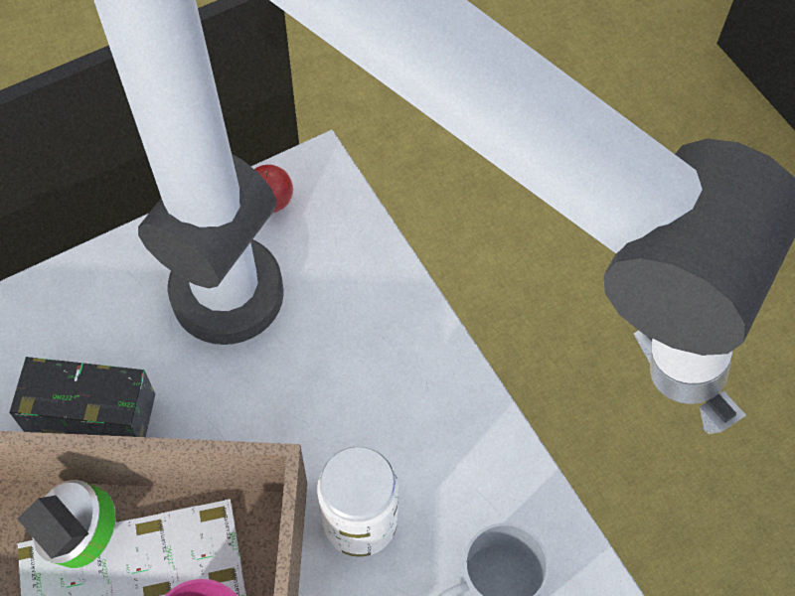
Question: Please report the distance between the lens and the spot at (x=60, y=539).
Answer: 110.3 cm.

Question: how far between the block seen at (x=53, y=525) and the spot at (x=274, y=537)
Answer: 23.7 cm.

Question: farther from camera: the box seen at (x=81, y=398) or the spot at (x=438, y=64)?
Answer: The box seen at (x=81, y=398).

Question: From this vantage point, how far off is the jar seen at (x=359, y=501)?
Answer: 111.5 cm.

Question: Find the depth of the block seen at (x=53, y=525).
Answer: 110.5 cm.

